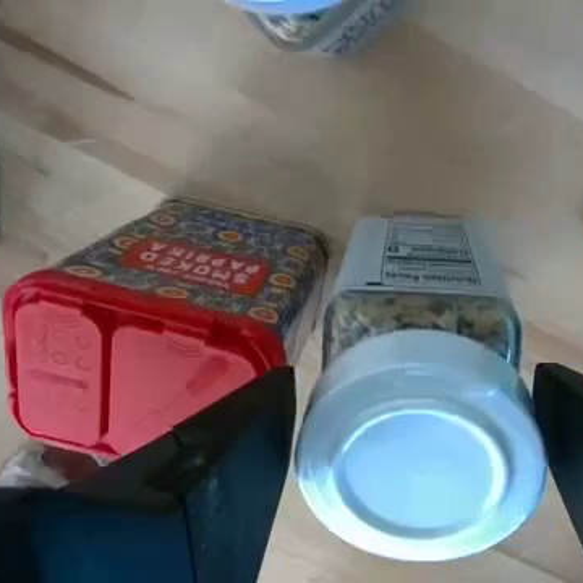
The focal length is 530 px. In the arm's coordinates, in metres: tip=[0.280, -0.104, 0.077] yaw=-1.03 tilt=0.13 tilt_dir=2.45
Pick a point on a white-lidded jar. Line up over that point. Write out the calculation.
White-lidded jar: at (417, 423)
Where the gripper would land: (419, 387)
Gap right in the picture ≈ 0.001 m
Gap up in the picture ≈ 0.007 m (as if seen from straight overhead; perspective puts the point's pixel below the landing spot)
Picture right, in the arm's axes = (cos(yaw), sin(yaw)) = (cos(-1.03), sin(-1.03)) = (0.515, -0.857)
Picture up, in the arm's axes = (-sin(yaw), cos(yaw)) = (0.857, 0.515)
Move = gap right × picture right + gap up × picture up = 0.001 × (0.515, -0.857) + 0.007 × (0.857, 0.515) = (0.007, 0.003) m
Target = tip + move = (0.280, -0.104) + (0.007, 0.003) = (0.287, -0.101) m
Distance to move = √(0.007² + 0.003²) = 0.008 m
Lined up before moving (within 0.02 m)? 0.008 < 0.02, so yes
